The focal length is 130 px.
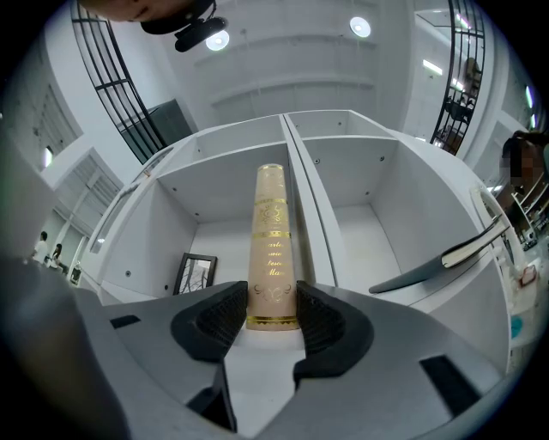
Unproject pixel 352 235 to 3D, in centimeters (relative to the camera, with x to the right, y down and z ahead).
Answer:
(24.1, 5.2, 35.9)

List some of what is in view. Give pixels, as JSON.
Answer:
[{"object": "book", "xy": [433, 265]}]

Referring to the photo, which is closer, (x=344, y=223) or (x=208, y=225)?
(x=344, y=223)

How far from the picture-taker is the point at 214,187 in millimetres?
351

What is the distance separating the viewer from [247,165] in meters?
0.302

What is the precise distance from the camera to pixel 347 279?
9.3 centimetres

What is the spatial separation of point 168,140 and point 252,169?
4460 mm

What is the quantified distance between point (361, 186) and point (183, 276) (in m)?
0.609

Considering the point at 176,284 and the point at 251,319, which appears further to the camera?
the point at 176,284

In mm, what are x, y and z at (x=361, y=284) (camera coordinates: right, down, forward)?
(227, 174, 277)

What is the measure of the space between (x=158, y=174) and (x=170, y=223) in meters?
0.156

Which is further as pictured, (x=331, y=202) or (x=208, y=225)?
(x=208, y=225)

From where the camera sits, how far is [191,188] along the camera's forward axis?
0.347 metres

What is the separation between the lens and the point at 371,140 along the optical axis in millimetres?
238

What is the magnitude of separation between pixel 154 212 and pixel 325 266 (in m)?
0.436

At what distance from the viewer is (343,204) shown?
0.413 m

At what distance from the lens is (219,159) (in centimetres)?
28.4

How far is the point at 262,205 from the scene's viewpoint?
0.451 ft
